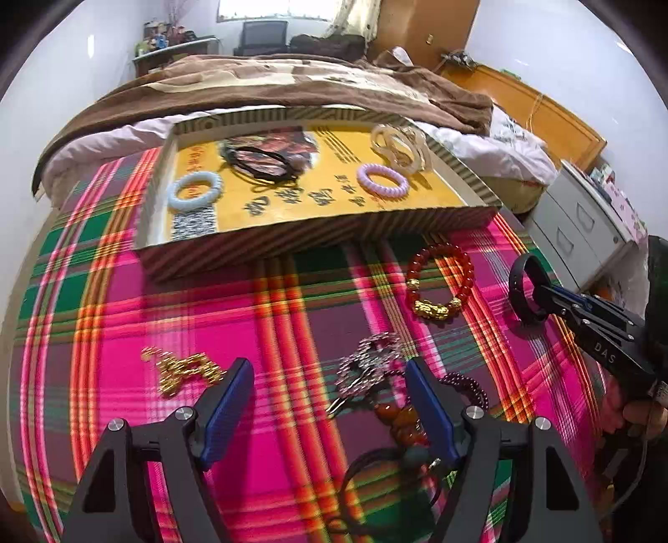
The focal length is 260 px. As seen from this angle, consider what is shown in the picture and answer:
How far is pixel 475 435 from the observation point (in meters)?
0.061

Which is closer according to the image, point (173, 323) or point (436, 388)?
point (436, 388)

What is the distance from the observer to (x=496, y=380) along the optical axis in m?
0.146

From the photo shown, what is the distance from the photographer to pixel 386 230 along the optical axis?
0.612 feet

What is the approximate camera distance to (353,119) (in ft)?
1.017

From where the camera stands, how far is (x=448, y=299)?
0.582 feet

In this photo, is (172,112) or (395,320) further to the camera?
(172,112)

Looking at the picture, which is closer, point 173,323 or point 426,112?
point 173,323

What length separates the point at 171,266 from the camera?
137 mm

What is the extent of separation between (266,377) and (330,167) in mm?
210

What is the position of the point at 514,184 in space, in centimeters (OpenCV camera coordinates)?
(67.8, -39.9, 71.1)

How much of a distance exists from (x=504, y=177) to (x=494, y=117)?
0.502m

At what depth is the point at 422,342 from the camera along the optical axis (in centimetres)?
15.4

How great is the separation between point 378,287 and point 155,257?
0.145 metres

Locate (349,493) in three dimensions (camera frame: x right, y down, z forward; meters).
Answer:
(0.009, 0.101, 0.099)

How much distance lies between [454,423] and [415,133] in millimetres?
292

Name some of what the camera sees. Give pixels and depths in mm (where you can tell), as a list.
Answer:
- red bead bracelet (468,267)
- striped box tray (313,238): 166 mm
- pale blue bracelet (194,190)
- wristband (518,288): 162 mm
- lilac coil tie (382,180)
- gold chain (184,370)

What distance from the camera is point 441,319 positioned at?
16.6 centimetres
